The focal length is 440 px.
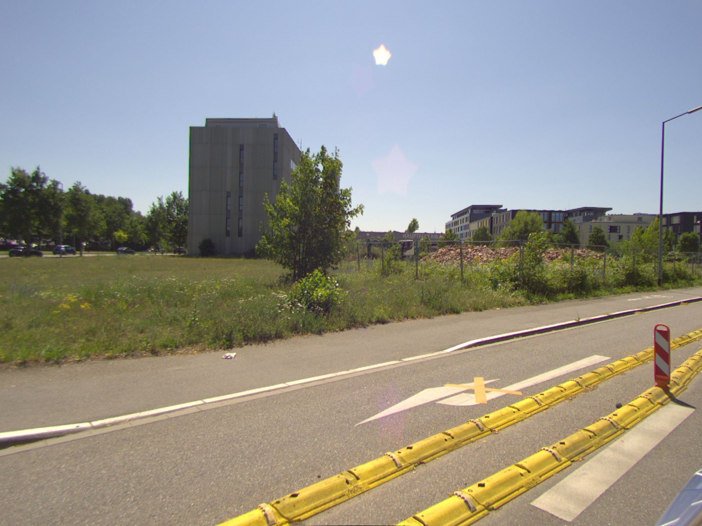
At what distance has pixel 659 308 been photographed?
13.6m

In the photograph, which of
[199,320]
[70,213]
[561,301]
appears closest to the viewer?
[199,320]

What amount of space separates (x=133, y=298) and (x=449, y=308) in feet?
24.5

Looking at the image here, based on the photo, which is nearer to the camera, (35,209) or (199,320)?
(199,320)

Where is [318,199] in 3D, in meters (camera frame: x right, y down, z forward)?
(-1.22, -2.31, 16.38)

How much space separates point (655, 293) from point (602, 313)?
9.19 metres

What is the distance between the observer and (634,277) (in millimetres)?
20362

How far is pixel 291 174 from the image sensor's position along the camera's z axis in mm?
16785

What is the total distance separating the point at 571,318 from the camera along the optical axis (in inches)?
409

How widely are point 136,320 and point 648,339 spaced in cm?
938

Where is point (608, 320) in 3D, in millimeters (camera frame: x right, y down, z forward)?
(6440, 1377, 10782)

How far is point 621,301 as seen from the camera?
14.8 metres

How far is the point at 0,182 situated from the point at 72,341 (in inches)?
2318

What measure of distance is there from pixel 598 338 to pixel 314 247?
35.2 feet

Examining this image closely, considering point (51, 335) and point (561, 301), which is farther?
point (561, 301)

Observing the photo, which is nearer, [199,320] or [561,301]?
[199,320]

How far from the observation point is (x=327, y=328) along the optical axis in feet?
27.3

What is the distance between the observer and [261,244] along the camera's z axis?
16.0m

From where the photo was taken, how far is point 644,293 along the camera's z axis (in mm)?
18269

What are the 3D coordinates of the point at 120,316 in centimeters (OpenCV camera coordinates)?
(-428, 96, 821)

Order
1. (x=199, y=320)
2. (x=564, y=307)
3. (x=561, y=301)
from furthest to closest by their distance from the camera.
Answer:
(x=561, y=301), (x=564, y=307), (x=199, y=320)

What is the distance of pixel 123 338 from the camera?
6.57 metres

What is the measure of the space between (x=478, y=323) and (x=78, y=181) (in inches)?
2657
